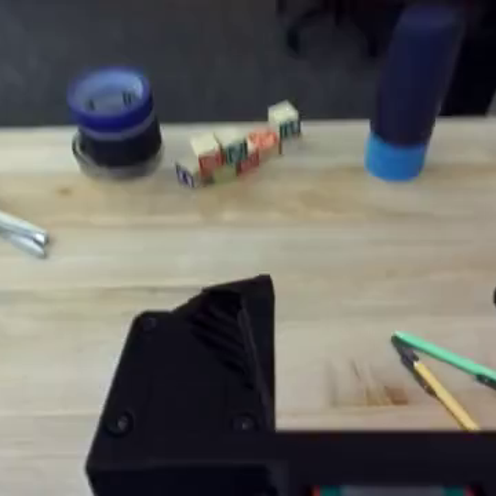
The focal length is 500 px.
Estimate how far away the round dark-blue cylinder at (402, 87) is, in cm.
53.8
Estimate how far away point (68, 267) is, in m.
0.56
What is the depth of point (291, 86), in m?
2.22
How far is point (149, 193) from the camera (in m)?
0.63
